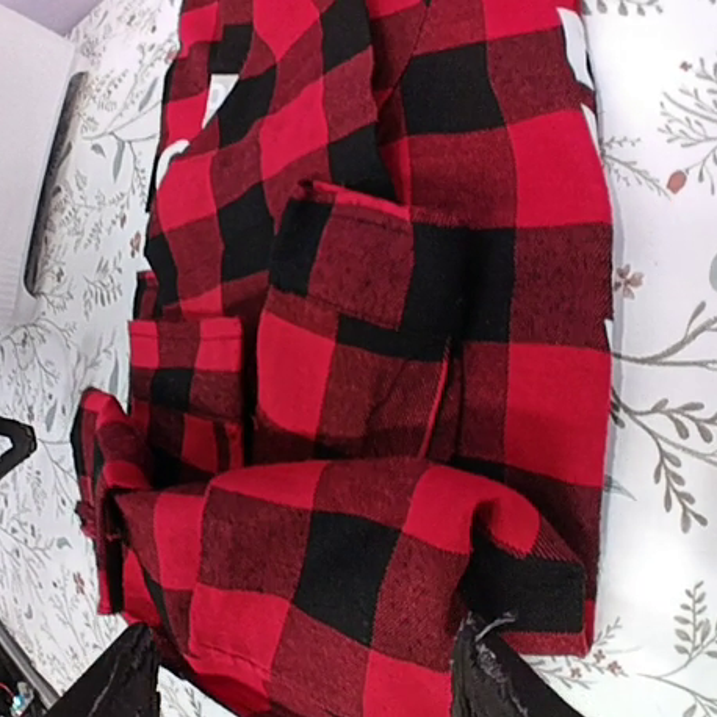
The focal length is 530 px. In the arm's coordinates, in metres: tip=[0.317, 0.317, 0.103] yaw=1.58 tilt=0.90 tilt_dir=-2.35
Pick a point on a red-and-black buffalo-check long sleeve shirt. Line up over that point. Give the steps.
Red-and-black buffalo-check long sleeve shirt: at (296, 296)
Spot straight below the gripper: (429, 590)
Offset right in the image ≈ -0.056 m
Offset up in the image ≈ 0.094 m
Image right, in the arm's axes = (cos(yaw), sin(yaw)) = (cos(1.58), sin(1.58)) = (-0.009, 1.000)
Image up, in the arm's axes = (-sin(yaw), cos(yaw)) = (-1.000, -0.009)
Move = offset right × image right + offset up × image up = -0.056 × (-0.009, 1.000) + 0.094 × (-1.000, -0.009) = (-0.093, -0.057) m
Goal = tip + move = (0.317, 0.317) + (-0.093, -0.057) = (0.224, 0.260) m
Length of the move = √((-0.093)² + (-0.057)²) = 0.109 m
Lined up already (within 0.02 m)? 0.109 ≥ 0.02, so no
